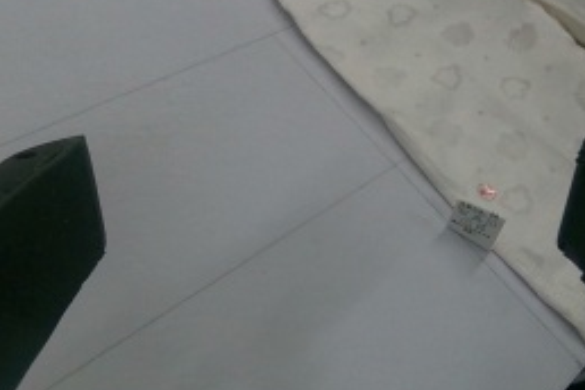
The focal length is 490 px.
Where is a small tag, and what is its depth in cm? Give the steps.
Position in the image: (475, 225)
Edges: (452, 212), (497, 234)
Apparent size = sqrt((497 - 452)^2 + (234 - 212)^2) = 50 px
Real size: about 1.9 cm
Distance = focal length * real size / apparent size = 490 * 1.9 / 50 = 18.6 cm
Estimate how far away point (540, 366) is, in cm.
18.2
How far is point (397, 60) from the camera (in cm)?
24.5
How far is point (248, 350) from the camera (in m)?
0.167
